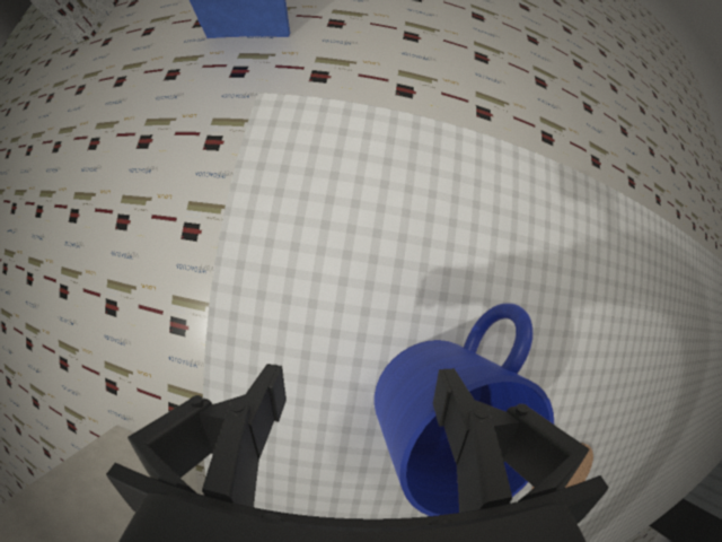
Q1. Is the gripper lined up with the mug located at (414,407) to within 0.05m?
A1. yep

Q2. What is the lateral distance, with direction, from the gripper tips to point (491,148)?
A2. 0.107m right

Q3. How far off are the gripper fingertips from point (253,171)?
A3. about 0.168m

